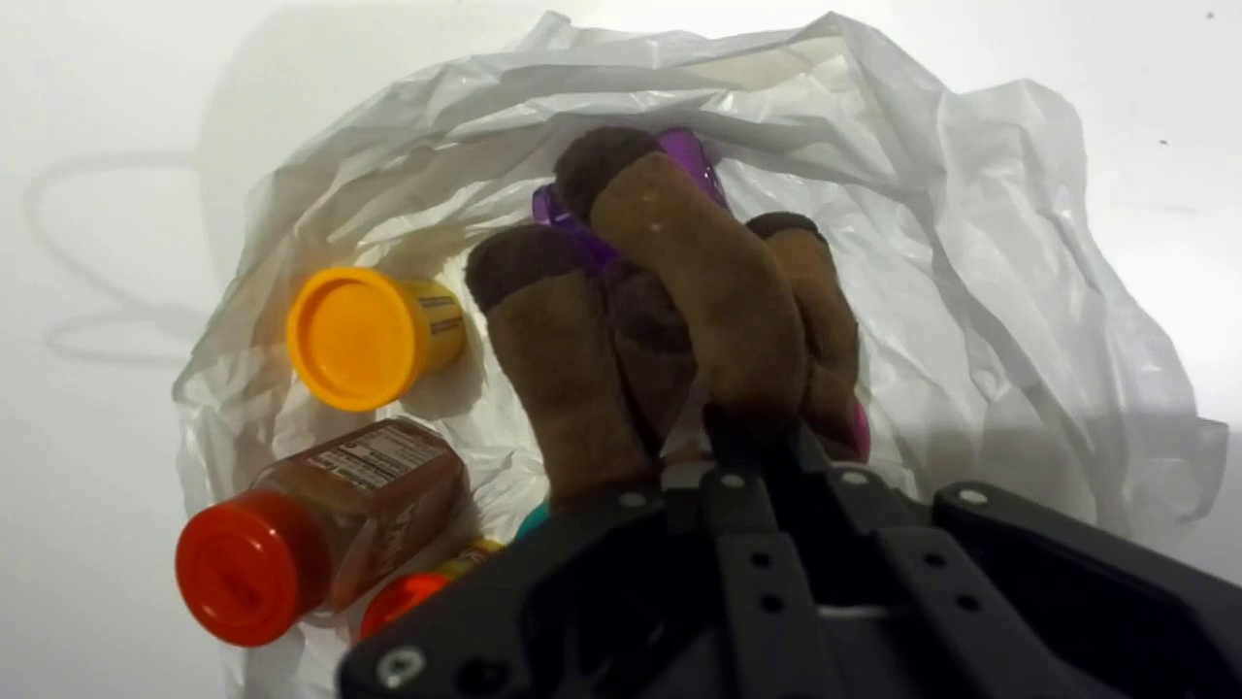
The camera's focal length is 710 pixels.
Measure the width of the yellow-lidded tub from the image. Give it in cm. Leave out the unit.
6.4
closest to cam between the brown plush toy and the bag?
brown plush toy
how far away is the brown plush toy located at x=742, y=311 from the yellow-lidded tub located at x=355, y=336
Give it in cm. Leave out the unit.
16.3
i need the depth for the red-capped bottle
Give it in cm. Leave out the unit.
24.6
